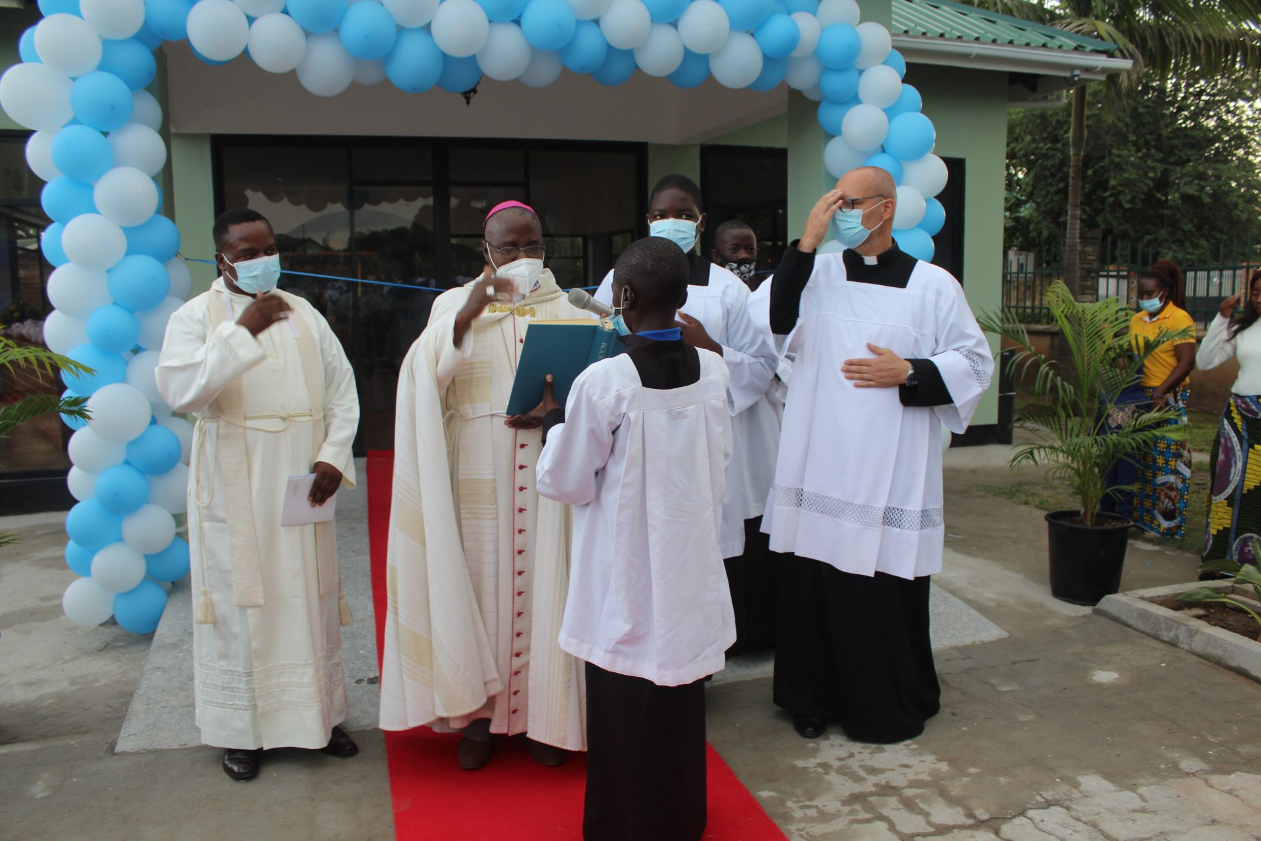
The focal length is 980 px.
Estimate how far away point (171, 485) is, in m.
5.062
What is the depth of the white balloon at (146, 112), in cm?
488.7
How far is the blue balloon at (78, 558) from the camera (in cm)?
496.5
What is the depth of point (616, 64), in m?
5.375
